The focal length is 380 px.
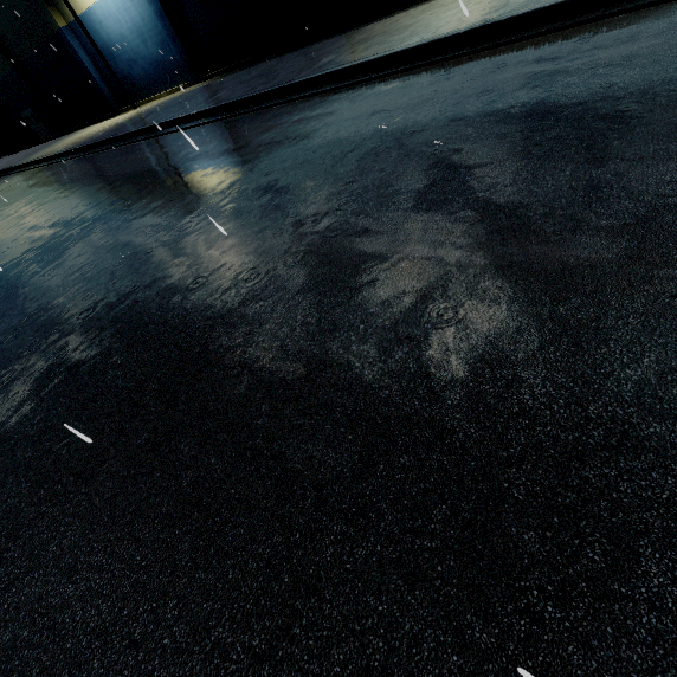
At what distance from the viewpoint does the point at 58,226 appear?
7.78 m

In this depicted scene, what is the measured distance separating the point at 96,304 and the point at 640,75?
6.08m

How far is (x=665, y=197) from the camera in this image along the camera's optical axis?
230 cm

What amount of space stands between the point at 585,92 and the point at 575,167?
1556mm

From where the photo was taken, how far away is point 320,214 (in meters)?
3.86

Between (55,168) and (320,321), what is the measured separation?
760 inches

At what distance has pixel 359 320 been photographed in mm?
2524

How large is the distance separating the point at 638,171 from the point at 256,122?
7.86m

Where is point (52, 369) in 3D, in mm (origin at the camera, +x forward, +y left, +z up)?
(3549, 2632, -283)

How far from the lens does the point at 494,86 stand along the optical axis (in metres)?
4.70

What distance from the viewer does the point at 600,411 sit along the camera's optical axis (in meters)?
1.59

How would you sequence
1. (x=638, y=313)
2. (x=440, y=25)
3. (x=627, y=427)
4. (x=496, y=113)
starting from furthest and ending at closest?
1. (x=440, y=25)
2. (x=496, y=113)
3. (x=638, y=313)
4. (x=627, y=427)

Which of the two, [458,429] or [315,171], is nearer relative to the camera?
[458,429]

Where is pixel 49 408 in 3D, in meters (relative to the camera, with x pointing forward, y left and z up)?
(3.11, 2.32, -0.56)

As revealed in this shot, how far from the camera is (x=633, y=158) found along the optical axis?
269cm

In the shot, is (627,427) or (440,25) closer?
(627,427)

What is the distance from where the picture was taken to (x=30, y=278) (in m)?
5.86

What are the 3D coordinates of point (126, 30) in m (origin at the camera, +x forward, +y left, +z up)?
(21.81, 12.45, 18.13)

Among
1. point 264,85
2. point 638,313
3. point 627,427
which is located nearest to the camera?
point 627,427

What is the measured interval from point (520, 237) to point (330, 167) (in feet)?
9.69

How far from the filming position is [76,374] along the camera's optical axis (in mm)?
3336

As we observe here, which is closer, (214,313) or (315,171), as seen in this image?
(214,313)

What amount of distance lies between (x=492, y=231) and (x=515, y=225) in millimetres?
152
